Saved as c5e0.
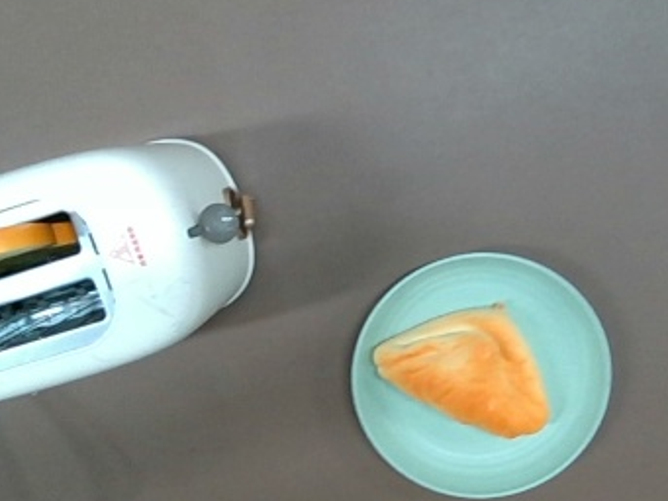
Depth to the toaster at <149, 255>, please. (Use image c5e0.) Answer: 17.5 in
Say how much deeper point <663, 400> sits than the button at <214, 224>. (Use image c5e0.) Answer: 5.4 in
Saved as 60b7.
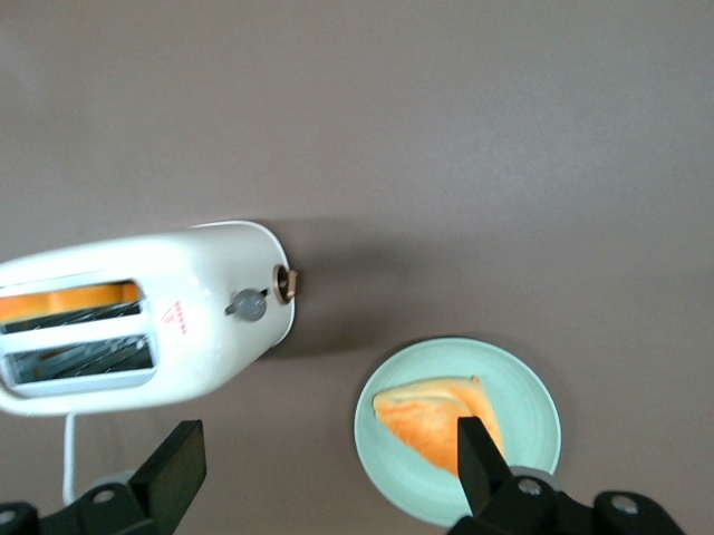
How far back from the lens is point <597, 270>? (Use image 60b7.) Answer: 15.9 in
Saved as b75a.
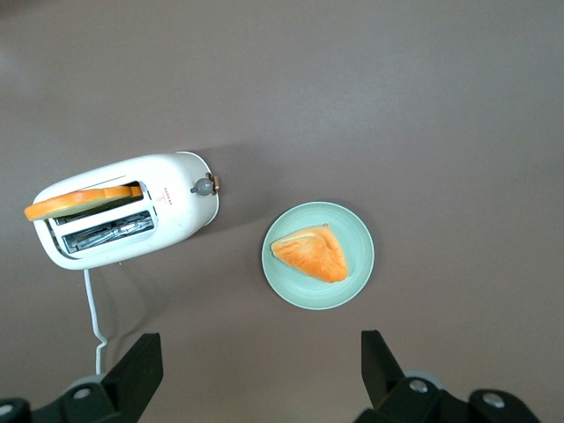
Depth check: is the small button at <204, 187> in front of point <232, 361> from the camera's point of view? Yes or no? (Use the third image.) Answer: Yes
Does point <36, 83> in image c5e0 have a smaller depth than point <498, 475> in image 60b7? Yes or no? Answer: No
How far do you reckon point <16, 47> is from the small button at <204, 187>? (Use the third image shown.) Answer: 17.3 in
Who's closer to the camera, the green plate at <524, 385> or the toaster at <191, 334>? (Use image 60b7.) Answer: The toaster
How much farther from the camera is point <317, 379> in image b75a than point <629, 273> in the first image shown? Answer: 3.8 in
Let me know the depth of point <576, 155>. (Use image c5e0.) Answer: 22.4 in
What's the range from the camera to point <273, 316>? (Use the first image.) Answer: 24.1 in
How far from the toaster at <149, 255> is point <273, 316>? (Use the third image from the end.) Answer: 7.3 in
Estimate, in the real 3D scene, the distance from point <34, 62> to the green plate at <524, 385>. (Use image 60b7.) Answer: 24.5 in
